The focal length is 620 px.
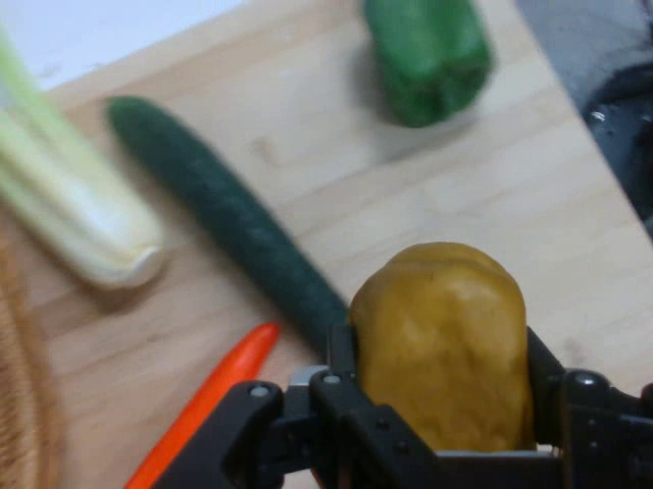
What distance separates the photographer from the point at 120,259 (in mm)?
355

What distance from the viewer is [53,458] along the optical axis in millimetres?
343

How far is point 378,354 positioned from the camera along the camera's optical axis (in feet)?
0.497

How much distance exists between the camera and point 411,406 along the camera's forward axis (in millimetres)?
146

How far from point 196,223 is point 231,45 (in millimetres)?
122

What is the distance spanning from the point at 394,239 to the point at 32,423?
220 mm

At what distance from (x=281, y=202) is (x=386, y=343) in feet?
0.812

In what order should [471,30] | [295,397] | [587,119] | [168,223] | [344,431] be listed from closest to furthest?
[344,431] < [295,397] < [471,30] < [168,223] < [587,119]

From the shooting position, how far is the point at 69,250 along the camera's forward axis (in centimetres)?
36.7

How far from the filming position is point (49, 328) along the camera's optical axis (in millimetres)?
388

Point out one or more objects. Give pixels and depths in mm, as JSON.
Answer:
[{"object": "potato", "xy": [442, 341], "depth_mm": 148}]

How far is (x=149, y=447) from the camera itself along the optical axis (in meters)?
0.371

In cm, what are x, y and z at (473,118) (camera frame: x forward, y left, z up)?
(38.8, -9.2, 7.9)

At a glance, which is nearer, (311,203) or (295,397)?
(295,397)

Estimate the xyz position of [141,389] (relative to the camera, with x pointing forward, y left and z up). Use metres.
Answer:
(0.377, 0.113, -0.089)

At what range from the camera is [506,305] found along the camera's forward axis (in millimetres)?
150

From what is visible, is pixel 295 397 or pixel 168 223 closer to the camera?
pixel 295 397

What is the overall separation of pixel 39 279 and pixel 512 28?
340mm
